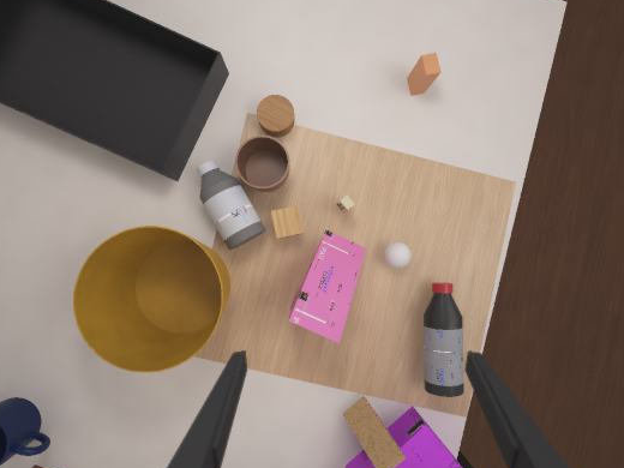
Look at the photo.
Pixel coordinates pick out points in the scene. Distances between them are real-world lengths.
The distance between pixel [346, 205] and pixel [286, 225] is 9.1 cm.
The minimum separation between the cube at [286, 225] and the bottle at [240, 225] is 1.3 cm.
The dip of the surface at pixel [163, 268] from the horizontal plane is 0 degrees.
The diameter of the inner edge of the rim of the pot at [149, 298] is 16.6 cm.
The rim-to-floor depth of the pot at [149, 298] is 13.6 cm.
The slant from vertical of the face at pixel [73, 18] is 90 degrees.
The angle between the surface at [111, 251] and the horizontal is 84 degrees.
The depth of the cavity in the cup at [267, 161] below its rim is 6.2 cm.
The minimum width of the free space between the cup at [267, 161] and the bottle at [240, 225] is 0.7 cm.
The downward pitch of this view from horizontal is 88 degrees.
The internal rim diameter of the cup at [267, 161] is 7.0 cm.
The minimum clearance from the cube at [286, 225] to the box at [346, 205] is 5.8 cm.
